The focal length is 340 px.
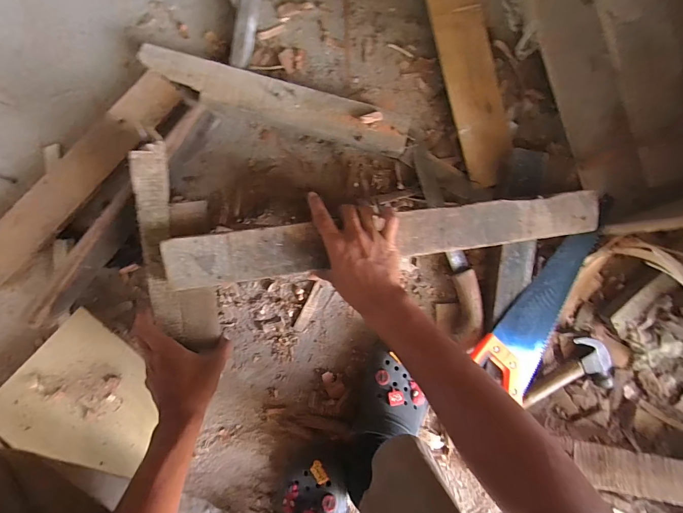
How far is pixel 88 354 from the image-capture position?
48.6 cm

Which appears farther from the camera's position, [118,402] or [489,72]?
[489,72]

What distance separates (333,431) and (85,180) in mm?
523

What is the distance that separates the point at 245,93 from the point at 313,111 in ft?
0.331

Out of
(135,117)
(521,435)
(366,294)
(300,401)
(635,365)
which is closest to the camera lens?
(521,435)

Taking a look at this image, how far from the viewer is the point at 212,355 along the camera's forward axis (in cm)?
43.1

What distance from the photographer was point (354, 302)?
0.383 meters

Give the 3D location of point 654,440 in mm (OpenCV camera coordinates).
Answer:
(569, 334, 613)

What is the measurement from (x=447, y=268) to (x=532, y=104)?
1.060 ft

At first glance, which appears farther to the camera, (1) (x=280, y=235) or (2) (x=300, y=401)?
(2) (x=300, y=401)

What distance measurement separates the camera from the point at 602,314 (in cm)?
59.5

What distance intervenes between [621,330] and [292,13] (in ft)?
2.508

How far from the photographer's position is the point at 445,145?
57.2cm

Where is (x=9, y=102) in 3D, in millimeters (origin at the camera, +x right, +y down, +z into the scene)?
(-480, -223, 487)

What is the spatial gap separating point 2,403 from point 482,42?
2.948 feet

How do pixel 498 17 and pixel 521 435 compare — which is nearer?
pixel 521 435

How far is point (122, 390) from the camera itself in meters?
0.493

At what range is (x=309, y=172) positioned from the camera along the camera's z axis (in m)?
0.541

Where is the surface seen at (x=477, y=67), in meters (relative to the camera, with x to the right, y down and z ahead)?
(0.224, -0.310, 0.553)

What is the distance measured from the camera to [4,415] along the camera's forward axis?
46.9cm

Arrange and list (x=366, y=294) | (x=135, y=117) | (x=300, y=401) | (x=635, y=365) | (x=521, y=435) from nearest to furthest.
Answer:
(x=521, y=435) < (x=366, y=294) < (x=135, y=117) < (x=300, y=401) < (x=635, y=365)

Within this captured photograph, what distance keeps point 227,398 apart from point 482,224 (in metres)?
0.470

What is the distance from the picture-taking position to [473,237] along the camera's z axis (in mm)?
471
